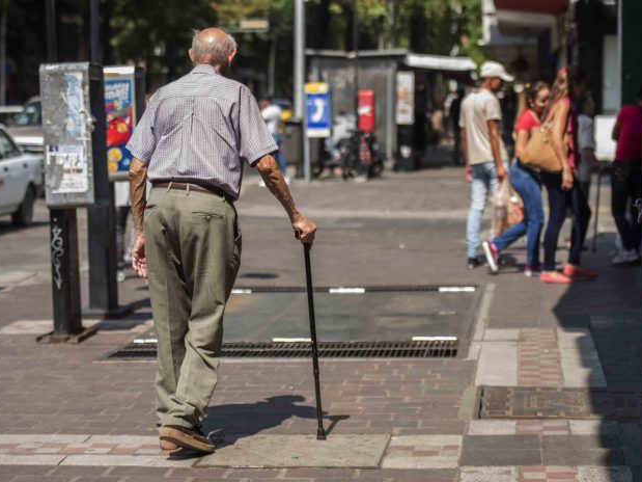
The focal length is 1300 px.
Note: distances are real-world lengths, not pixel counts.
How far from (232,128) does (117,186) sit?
6.28 meters

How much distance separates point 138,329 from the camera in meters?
9.31

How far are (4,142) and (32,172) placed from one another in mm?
585

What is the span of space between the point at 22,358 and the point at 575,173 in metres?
5.27

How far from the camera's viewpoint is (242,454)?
19.3 ft

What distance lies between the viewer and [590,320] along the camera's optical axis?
9.13 meters

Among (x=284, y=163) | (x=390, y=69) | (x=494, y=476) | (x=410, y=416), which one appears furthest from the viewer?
(x=390, y=69)

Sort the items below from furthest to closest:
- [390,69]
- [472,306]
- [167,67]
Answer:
1. [167,67]
2. [390,69]
3. [472,306]

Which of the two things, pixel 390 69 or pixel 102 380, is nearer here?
pixel 102 380

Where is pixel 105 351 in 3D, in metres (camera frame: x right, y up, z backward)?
(-1.42, -0.73, -8.53)

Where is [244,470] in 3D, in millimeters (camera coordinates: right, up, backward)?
(-335, -999, -5661)

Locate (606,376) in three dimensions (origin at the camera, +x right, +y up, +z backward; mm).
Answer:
(1627, -772, -7367)

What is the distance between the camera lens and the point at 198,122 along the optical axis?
586cm

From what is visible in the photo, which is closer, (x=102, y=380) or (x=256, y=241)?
(x=102, y=380)

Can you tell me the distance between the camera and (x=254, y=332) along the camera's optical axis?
911cm

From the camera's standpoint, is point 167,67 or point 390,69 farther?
point 167,67

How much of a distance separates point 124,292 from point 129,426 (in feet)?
16.0

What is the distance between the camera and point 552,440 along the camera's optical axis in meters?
5.96

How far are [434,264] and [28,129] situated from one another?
16125mm

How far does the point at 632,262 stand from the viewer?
12.2 meters

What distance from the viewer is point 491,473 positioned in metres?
5.48

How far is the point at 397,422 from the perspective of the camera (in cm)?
647

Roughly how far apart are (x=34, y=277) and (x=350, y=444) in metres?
6.95
